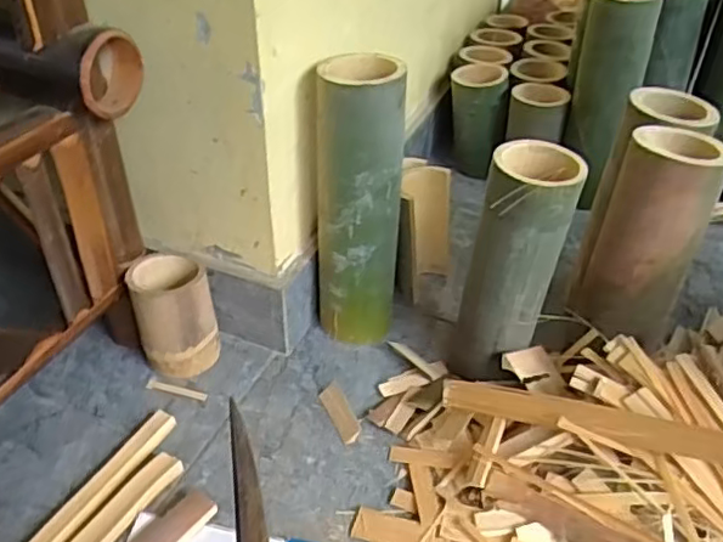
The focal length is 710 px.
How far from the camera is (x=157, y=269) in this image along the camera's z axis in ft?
2.565

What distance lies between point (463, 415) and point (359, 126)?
313 mm

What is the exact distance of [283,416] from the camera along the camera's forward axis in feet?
2.535

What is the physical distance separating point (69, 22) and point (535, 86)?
70.8cm

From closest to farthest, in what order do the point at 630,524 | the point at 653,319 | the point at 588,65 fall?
the point at 630,524 → the point at 653,319 → the point at 588,65

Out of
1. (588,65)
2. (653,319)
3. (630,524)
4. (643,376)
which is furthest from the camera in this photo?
(588,65)

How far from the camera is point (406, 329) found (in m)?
0.892

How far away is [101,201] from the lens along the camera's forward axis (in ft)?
2.376

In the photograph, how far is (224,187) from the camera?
29.84 inches

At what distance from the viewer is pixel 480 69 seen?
1155 millimetres

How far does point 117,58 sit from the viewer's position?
2.191 ft

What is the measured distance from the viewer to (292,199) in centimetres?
78.7

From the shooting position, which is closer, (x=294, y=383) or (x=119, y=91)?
(x=119, y=91)

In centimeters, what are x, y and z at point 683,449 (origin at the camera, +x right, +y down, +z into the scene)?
(27.8, 15.4, 62.1)

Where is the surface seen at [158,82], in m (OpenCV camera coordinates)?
(-0.207, -0.192, 0.712)

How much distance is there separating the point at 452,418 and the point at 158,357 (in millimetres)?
334

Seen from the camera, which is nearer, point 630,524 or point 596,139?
point 630,524

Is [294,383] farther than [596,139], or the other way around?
[596,139]

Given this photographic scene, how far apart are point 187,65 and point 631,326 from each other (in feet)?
1.740

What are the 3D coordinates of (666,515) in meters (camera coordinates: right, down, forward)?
(0.257, 0.207, 0.605)

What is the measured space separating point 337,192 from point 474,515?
1.150 ft

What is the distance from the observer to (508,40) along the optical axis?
1.253m

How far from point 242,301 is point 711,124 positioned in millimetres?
547
